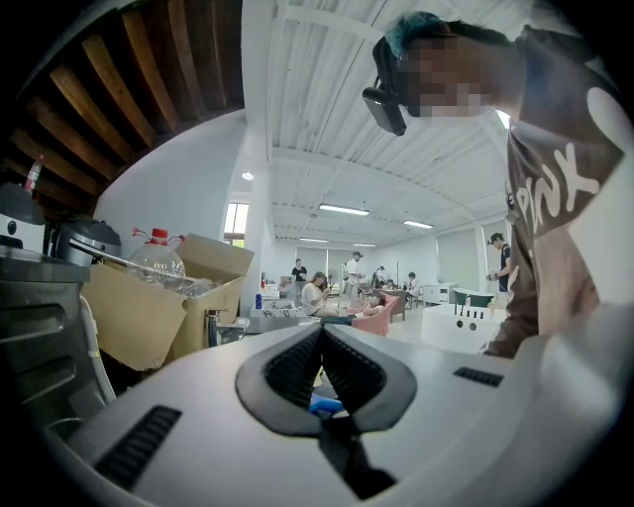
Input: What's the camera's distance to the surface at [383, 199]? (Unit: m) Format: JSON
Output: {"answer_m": 3.30}
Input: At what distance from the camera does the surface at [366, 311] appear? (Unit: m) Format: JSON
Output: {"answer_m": 2.05}
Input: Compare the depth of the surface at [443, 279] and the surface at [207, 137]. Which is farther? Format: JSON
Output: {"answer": "surface at [443, 279]"}
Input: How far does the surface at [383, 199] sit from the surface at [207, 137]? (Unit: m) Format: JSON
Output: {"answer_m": 3.48}
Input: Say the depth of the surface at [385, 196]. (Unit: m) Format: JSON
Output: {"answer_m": 3.14}
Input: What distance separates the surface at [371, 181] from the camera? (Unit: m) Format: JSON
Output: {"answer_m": 2.65}
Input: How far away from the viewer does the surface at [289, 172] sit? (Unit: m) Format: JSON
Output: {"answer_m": 2.53}
